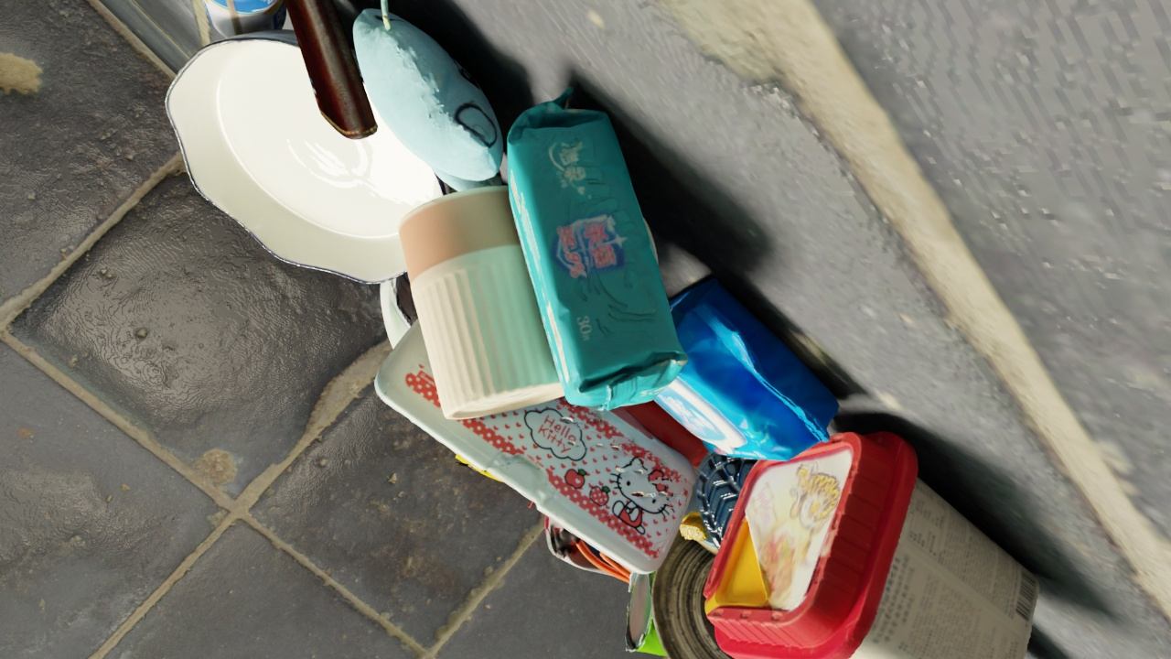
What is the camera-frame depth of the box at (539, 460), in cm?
52.4
